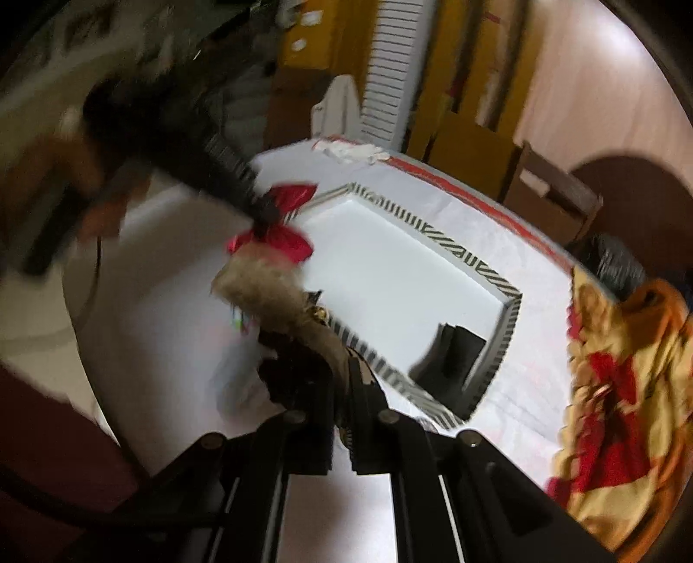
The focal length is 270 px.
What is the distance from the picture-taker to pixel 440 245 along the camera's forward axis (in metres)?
0.374

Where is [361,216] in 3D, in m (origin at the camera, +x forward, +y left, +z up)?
(0.419, -0.042, 0.131)

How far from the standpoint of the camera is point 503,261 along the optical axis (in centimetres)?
41.3

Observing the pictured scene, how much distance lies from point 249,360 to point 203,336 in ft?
0.199

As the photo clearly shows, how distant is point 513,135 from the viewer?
72.9cm

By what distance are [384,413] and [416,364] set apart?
0.673 ft

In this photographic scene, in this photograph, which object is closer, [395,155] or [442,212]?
[442,212]

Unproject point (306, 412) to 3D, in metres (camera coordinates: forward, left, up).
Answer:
(0.083, 0.010, -0.039)

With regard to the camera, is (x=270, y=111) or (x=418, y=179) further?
(x=270, y=111)

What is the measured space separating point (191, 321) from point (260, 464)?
0.835 feet

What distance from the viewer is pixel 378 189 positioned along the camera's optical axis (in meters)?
0.493

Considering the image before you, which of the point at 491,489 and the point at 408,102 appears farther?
the point at 408,102

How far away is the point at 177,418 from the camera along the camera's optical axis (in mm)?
201

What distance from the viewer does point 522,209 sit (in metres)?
0.766

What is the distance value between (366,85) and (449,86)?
15.30 inches

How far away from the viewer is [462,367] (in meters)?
0.226

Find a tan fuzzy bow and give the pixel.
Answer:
[269, 290]

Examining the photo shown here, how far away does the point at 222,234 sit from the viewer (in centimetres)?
35.9
